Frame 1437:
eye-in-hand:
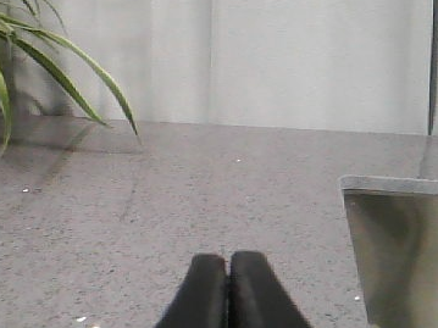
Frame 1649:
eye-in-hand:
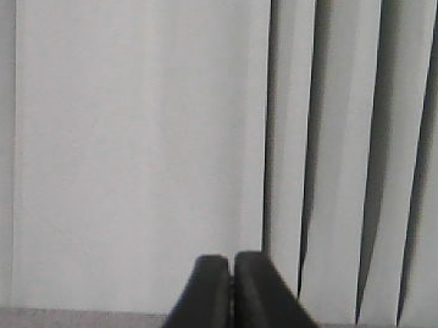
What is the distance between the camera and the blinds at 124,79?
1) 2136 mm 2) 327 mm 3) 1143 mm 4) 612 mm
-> 4
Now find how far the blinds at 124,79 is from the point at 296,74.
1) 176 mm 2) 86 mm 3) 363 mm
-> 1
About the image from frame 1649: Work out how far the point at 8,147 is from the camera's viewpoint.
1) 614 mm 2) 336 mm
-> 1
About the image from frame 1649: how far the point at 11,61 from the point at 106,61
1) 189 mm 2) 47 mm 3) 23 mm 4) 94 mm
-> 4
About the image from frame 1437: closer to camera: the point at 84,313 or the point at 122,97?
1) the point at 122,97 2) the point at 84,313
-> 2
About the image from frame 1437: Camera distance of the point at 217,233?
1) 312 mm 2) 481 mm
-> 2
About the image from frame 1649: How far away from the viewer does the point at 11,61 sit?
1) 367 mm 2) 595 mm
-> 2
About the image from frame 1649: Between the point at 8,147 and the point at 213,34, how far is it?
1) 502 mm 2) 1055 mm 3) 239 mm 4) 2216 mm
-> 3
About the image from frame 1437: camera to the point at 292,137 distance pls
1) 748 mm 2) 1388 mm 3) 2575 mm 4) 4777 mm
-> 1
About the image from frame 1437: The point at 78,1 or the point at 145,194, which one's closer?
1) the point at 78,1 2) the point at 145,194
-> 2
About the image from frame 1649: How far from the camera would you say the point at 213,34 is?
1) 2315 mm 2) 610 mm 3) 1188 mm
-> 2
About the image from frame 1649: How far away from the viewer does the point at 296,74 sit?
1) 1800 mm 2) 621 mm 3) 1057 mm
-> 2
